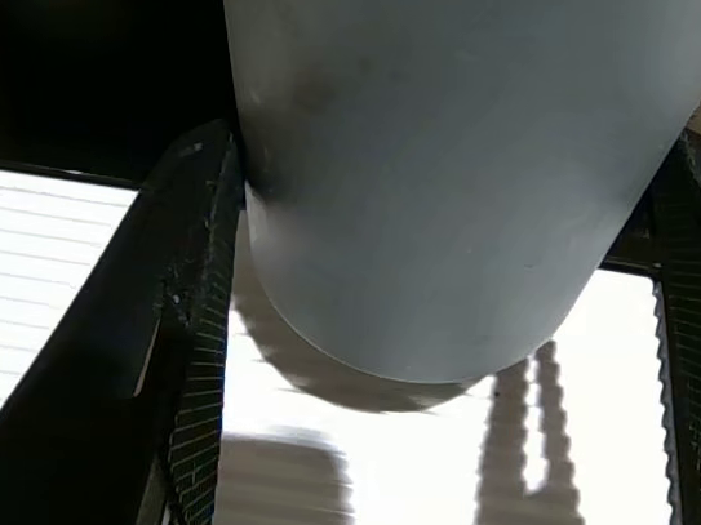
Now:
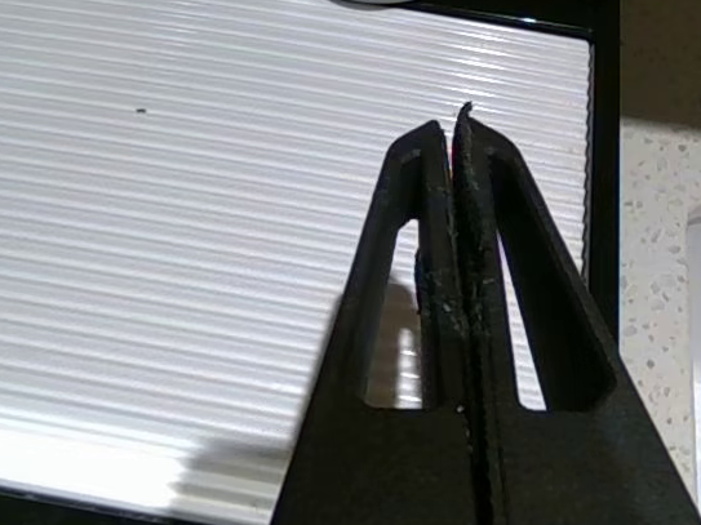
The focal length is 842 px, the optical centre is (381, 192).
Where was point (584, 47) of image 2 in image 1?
[649, 287]
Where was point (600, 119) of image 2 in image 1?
[679, 395]
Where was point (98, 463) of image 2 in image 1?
out of view
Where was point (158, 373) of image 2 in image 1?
out of view
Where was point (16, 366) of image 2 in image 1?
out of view
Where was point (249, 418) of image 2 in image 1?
out of view
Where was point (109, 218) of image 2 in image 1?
out of view
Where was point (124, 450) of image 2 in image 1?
out of view
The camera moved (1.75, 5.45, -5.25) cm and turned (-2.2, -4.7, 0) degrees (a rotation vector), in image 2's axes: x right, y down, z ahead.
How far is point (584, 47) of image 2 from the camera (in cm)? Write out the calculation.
Match in image 1: (649, 287)
Lens distortion: small
Corrected for the turn = (649, 287) rotated by (2.2, 4.7, 0) degrees = (726, 257)
Disparity in y = 257 - 47 = 210 px
Pixels from centre = 257 - 192 = 65 px
Depth = (focal length * move down - pixels from centre * move ahead) / disparity = (842 * 5.45 - 65 * (-5.25)) / 210 = (4588.9 - (-341.25)) / 210 = 4930.15 / 210 = 23.5 cm
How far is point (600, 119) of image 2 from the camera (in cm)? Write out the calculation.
Match in image 1: (679, 395)
Lens distortion: small
Corrected for the turn = (679, 395) rotated by (2.2, 4.7, 0) degrees = (756, 367)
Disparity in y = 367 - 119 = 248 px
Pixels from centre = 367 - 192 = 175 px
Depth = (focal length * move down - pixels from centre * move ahead) / disparity = (842 * 5.45 - 175 * (-5.25)) / 248 = (4588.9 - (-918.75)) / 248 = 5507.65 / 248 = 22.2 cm
